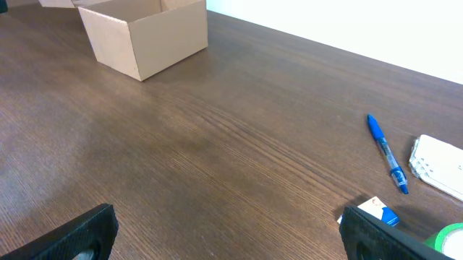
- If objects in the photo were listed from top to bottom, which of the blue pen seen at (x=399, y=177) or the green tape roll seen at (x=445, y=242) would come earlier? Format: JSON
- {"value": "the blue pen"}
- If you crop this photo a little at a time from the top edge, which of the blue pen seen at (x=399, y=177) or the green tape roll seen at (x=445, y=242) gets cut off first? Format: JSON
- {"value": "the blue pen"}
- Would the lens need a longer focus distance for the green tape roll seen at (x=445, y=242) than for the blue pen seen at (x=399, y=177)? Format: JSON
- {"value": "no"}
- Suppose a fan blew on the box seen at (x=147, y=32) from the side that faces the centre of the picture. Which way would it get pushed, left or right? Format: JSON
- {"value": "left"}
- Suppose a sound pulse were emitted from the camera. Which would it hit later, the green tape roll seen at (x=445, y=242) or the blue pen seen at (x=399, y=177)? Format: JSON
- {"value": "the blue pen"}
